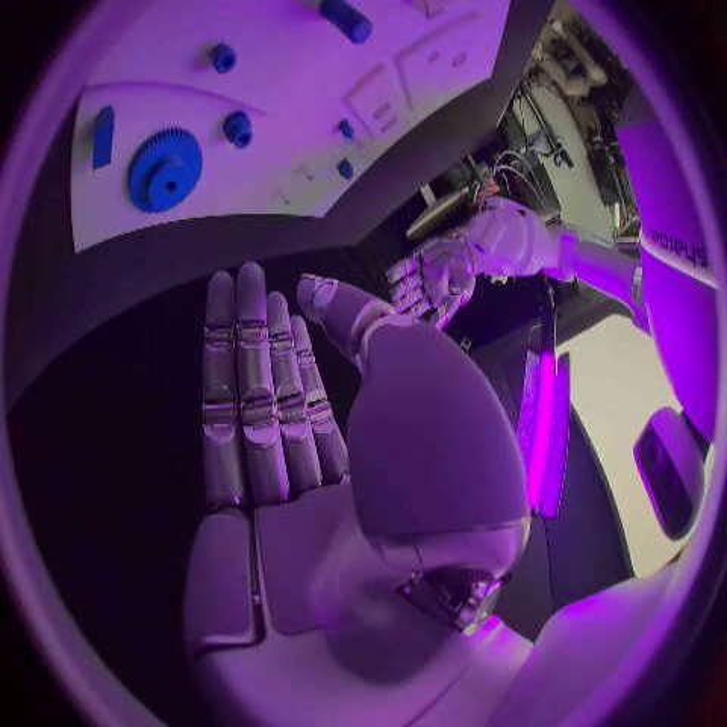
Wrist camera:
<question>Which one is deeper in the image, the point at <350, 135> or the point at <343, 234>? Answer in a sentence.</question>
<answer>That would be the point at <343, 234>.</answer>
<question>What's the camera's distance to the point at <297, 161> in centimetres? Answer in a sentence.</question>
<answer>The camera is 19.4 centimetres from the point at <297, 161>.</answer>
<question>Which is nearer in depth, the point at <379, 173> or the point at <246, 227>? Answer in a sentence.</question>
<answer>The point at <246, 227> is in front.</answer>
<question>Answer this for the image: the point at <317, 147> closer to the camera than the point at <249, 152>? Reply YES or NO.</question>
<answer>NO.</answer>
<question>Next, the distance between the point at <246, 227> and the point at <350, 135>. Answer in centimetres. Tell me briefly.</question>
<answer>Straight line: 17.1 centimetres.</answer>
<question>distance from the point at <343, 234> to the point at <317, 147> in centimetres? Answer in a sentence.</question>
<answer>My estimate is 38.2 centimetres.</answer>
